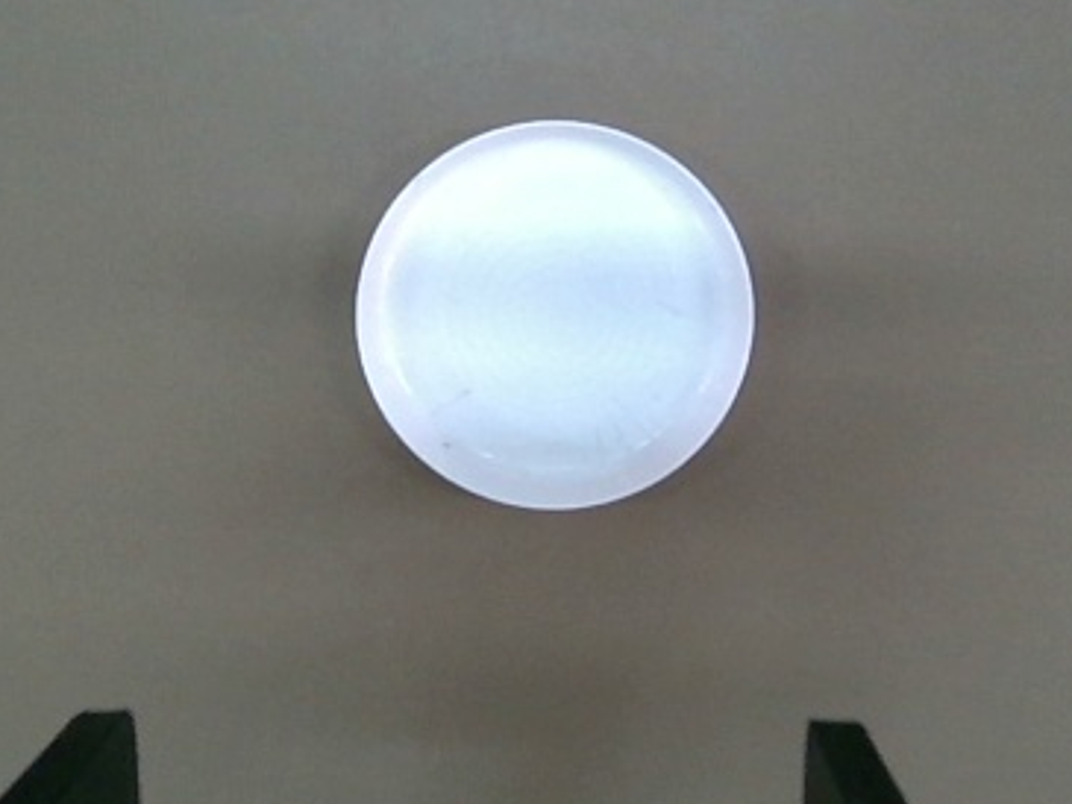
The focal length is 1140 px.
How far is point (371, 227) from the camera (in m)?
0.533
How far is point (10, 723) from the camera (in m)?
0.585
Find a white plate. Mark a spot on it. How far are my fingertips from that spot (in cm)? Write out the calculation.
Where the fingertips would meet: at (482, 746), depth ≈ 16.4 cm
White plate: at (553, 315), depth ≈ 53.4 cm
Forward = object depth − fingertip depth = 53.4 − 16.4 = 37.0 cm
Right of the fingertips ≈ 0.9 cm
Down from the fingertips ≈ -6.8 cm
Total distance = √(forward² + right² + down²) = √(37.0² + 0.9² + (-6.8)²) = 37.6 cm
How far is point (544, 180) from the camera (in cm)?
52.0
